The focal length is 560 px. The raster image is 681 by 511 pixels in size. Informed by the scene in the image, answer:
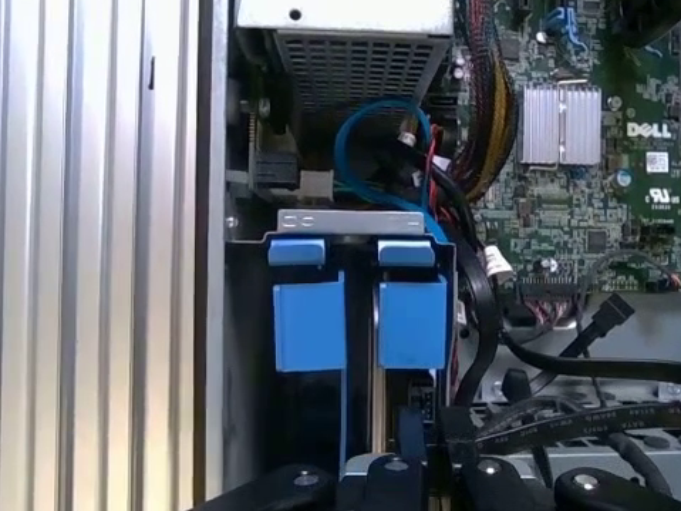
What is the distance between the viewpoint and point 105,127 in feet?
1.065

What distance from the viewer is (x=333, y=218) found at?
0.549 ft

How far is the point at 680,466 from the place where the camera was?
224 mm

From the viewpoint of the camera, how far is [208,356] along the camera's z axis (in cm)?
15.6

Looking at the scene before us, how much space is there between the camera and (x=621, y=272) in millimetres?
303

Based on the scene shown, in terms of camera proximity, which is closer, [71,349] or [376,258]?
[376,258]

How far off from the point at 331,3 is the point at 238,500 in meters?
0.129

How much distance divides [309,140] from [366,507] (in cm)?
18.9

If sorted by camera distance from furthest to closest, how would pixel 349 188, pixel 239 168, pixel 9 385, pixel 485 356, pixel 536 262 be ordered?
pixel 9 385, pixel 536 262, pixel 349 188, pixel 485 356, pixel 239 168

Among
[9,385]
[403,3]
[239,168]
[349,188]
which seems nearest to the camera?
[403,3]

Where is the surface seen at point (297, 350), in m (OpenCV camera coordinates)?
(-0.012, 0.028, 0.168)

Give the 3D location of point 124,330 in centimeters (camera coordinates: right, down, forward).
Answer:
(-12.0, 4.2, 32.2)

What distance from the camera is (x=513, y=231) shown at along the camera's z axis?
302mm

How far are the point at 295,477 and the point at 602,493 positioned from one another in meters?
0.059

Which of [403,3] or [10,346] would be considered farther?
[10,346]

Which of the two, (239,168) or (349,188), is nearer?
(239,168)

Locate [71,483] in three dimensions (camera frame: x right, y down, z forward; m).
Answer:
(-0.148, 0.126, 0.321)

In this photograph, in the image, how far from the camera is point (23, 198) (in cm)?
32.3

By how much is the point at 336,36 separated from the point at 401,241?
62mm

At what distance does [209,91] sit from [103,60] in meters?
0.207

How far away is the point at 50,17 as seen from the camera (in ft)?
1.068

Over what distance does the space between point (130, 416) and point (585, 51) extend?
325 mm

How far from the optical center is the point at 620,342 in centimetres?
31.5
